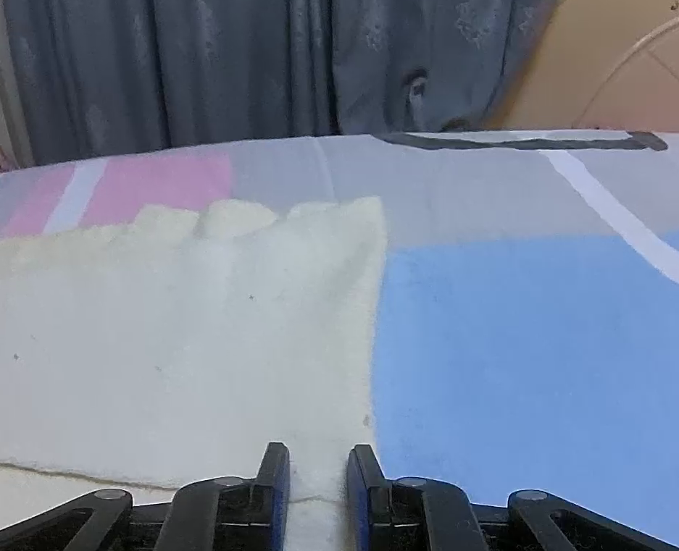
Where along the depth axis is the spot at pixel [69, 468], counting from the camera?

0.158 m.

How far away does the bed located at [576, 334] sit from the point where this was shot?

0.207 m.

Do you think the spot at pixel [401, 23] or the spot at pixel [435, 282] is closer to the camera?

The spot at pixel [435, 282].

